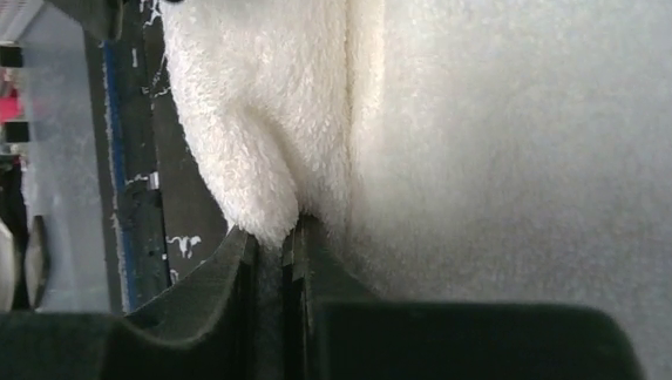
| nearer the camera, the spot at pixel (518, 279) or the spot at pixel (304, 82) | the spot at pixel (518, 279) |
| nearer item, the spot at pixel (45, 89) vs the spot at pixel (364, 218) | the spot at pixel (364, 218) |
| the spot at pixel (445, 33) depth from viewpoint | 106 mm |
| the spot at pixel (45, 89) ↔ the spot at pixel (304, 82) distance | 544 mm |
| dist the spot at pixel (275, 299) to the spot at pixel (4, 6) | 562 mm |
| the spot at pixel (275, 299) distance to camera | 119 mm |
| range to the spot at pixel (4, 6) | 509 mm |
